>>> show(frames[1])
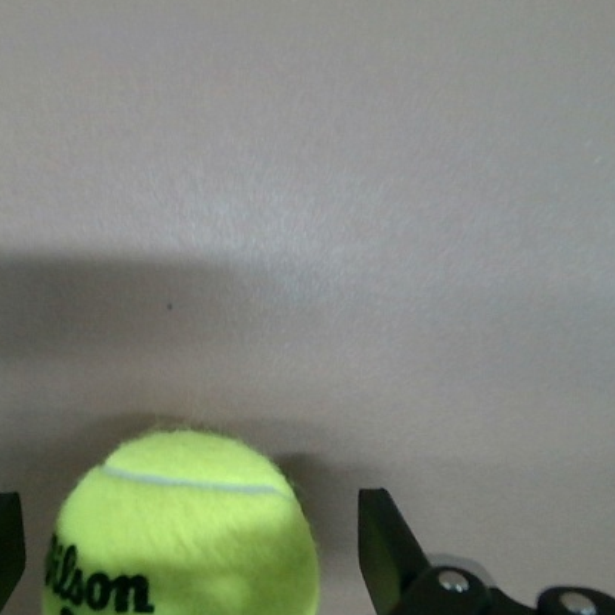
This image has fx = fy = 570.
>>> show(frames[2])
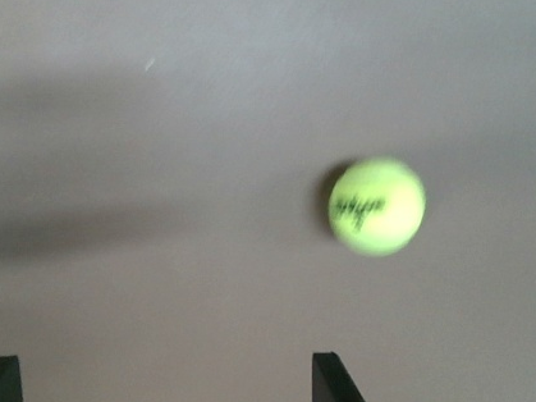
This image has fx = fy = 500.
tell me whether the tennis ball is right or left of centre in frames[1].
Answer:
left
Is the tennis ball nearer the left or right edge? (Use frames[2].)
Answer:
right
